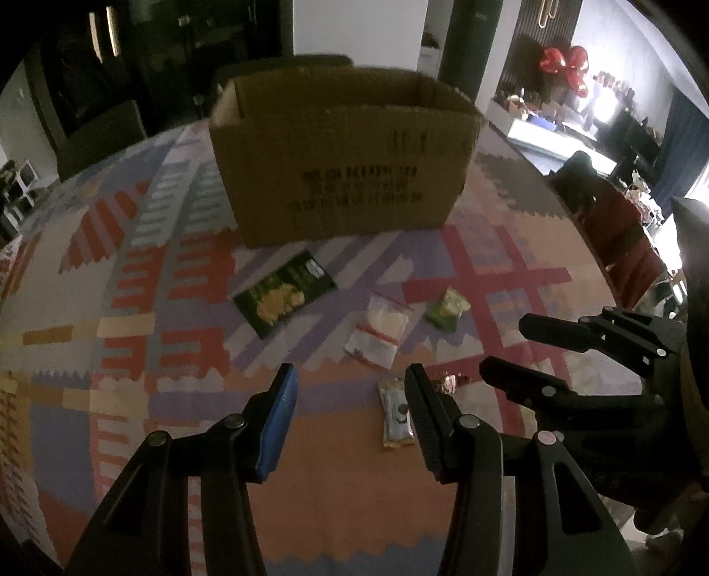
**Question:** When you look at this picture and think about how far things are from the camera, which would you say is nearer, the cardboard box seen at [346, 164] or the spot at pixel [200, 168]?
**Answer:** the cardboard box seen at [346, 164]

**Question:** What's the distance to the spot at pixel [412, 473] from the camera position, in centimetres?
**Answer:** 18 centimetres

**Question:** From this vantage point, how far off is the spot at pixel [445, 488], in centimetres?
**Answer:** 18 centimetres

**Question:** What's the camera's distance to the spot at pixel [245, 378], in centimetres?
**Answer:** 22 centimetres

